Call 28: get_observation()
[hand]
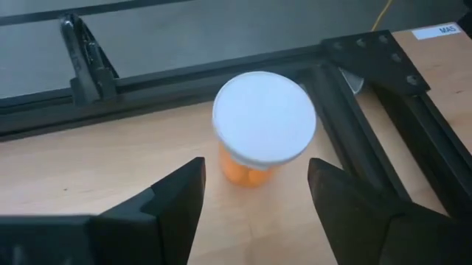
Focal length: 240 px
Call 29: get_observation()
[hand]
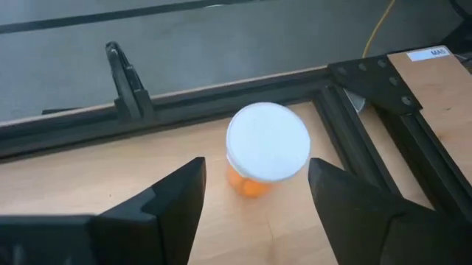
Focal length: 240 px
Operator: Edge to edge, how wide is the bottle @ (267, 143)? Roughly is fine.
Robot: The bottle @ (267, 143): about 5 cm.
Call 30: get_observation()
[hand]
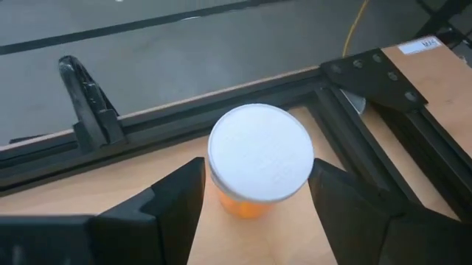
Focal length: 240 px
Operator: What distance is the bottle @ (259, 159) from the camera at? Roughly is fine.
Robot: It's roughly 9 cm from the lens.
